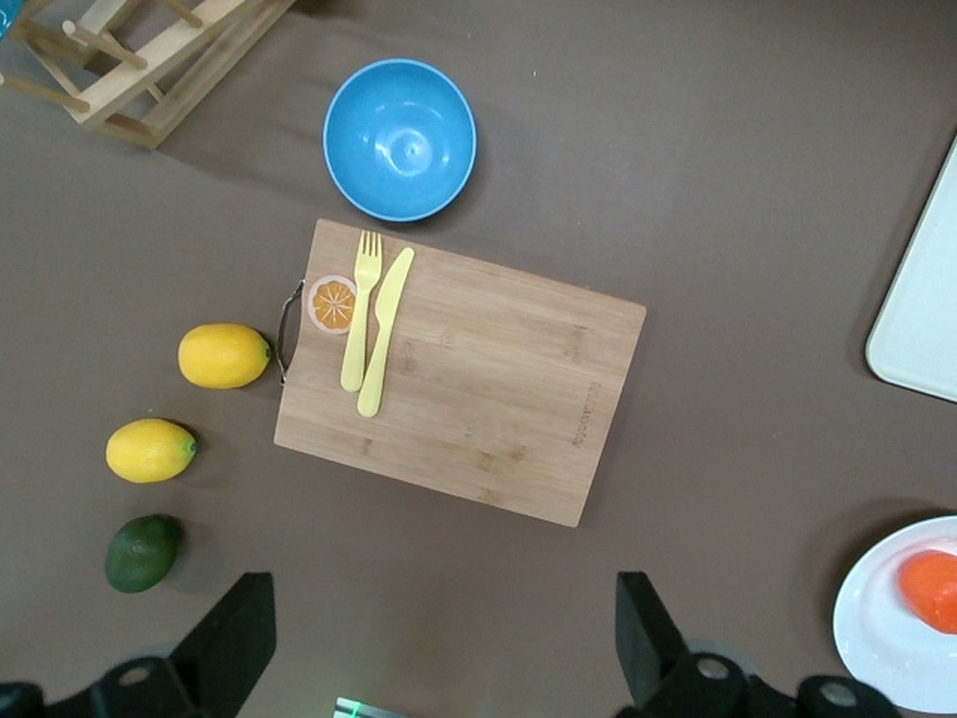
To reach the orange @ (331, 302), how far do I go left or right, up or down, forward or back?
(a) right: 140 millimeters, then down: 88 millimeters, then forward: 415 millimeters
(b) left: 140 millimeters, then down: 88 millimeters, then forward: 415 millimeters
(c) left: 140 millimeters, then up: 88 millimeters, then forward: 415 millimeters
(d) right: 140 millimeters, then up: 88 millimeters, then forward: 415 millimeters
c
If the hand keeps moving straight where it points, how far until the fingertips are level with the wooden cutting board @ (510, 359)?
(a) 239 millimeters
(b) 138 millimeters
(c) 80 millimeters
(d) 413 millimeters
d
In the wrist camera image, what side-to-side and up-down translation aligns the tool tip with the wooden cutting board @ (510, 359)?
(a) right: 36 millimeters, then up: 32 millimeters
(b) left: 36 millimeters, then up: 32 millimeters
(c) left: 36 millimeters, then down: 32 millimeters
(d) right: 36 millimeters, then down: 32 millimeters
a
